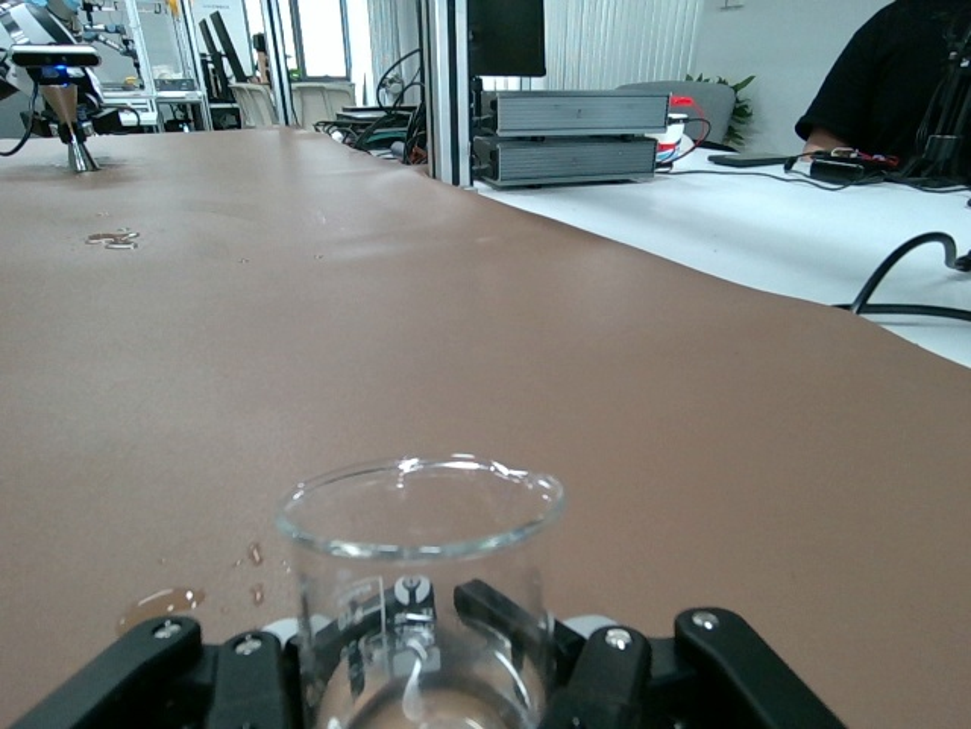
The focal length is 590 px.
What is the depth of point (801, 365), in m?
0.293
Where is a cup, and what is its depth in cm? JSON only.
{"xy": [446, 621], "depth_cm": 12.9}
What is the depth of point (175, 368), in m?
0.295
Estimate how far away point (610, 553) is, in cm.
18.0
